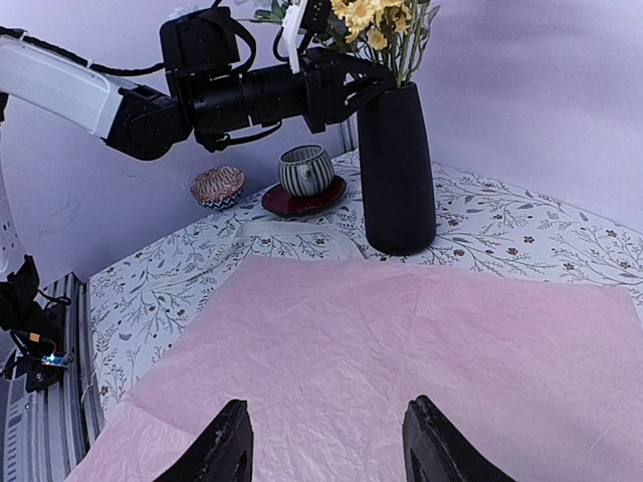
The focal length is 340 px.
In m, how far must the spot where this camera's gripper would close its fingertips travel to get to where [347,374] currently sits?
0.23

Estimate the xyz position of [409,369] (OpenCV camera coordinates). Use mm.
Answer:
(81, 121, 298)

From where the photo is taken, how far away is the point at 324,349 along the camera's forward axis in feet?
1.11

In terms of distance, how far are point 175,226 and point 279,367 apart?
0.49 meters

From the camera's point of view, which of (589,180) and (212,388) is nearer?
(212,388)

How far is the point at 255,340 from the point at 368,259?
0.581 feet

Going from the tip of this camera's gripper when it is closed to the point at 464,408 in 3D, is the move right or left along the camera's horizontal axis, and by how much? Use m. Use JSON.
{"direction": "right", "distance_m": 0.119}

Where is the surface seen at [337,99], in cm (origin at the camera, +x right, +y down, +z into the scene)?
(1.3, -13.3, 30.8)

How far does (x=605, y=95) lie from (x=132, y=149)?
1.940 ft

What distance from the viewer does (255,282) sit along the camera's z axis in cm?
45.3

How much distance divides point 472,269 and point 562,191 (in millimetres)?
249

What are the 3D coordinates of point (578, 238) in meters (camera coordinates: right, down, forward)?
(0.361, -0.001, 0.391)

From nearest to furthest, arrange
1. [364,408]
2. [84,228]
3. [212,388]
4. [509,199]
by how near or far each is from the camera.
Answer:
1. [364,408]
2. [212,388]
3. [509,199]
4. [84,228]

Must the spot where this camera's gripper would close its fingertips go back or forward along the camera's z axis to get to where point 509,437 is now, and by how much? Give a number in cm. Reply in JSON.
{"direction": "forward", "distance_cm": 12.2}

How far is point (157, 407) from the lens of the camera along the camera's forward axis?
299 millimetres

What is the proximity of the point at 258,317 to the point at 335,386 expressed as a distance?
0.14 m

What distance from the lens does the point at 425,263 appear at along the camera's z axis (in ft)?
1.39

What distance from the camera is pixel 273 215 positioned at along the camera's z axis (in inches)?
24.04

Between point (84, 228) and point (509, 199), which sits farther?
point (84, 228)

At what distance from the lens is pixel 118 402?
30.7 centimetres

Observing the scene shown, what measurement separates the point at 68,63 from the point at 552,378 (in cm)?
54.4

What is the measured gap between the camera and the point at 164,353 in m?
0.36

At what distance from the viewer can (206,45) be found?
0.25 metres

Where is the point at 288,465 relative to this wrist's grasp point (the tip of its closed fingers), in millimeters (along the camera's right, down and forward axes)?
(-29, 133, 144)

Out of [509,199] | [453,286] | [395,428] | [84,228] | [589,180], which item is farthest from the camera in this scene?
[84,228]

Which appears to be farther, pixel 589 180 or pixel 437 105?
pixel 437 105

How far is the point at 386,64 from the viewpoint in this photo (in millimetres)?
323
